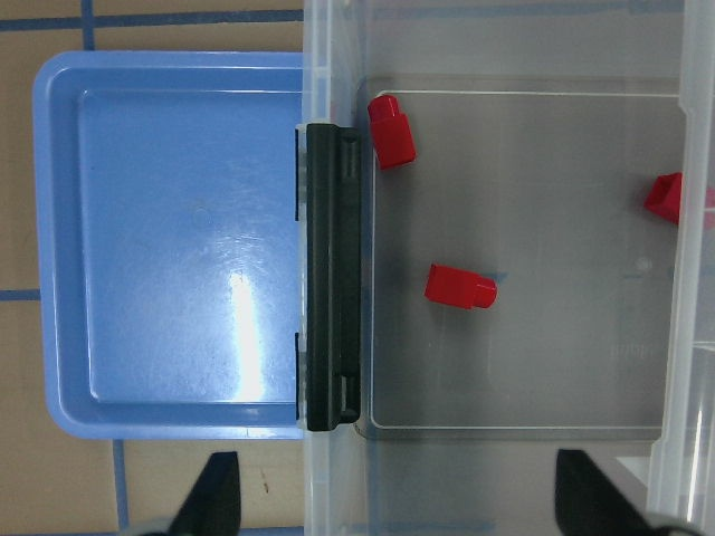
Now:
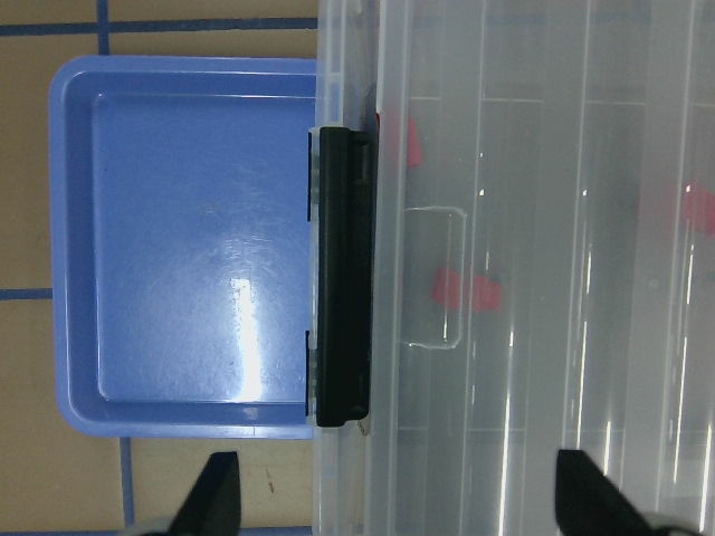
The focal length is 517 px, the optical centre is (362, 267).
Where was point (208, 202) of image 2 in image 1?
[197, 200]
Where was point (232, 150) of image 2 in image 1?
[222, 146]
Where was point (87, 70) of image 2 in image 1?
[71, 67]
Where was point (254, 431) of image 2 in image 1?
[247, 432]
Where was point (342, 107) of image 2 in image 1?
[329, 103]
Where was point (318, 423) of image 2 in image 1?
[309, 427]
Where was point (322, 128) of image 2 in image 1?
[308, 125]
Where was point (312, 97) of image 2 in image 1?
[300, 92]
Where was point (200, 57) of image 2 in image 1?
[187, 52]
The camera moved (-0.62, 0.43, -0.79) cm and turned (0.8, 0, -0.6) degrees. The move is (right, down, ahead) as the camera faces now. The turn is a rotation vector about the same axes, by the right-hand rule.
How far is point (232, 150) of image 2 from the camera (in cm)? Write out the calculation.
In image 1: (222, 146)
Lens distortion: small
Without the rotation = (222, 146) rotated by (-0.8, 0, 0.6) degrees = (224, 152)
Disparity in x = 224 - 232 = -8 px, too small to triangulate
Depth by eye ~ 47.4 cm
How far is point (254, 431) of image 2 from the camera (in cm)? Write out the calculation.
In image 1: (247, 432)
Lens distortion: small
Without the rotation = (247, 432) rotated by (-0.8, 0, 0.6) degrees = (245, 439)
Disparity in x = 245 - 254 = -9 px, too small to triangulate
Depth by eye ~ 46.8 cm
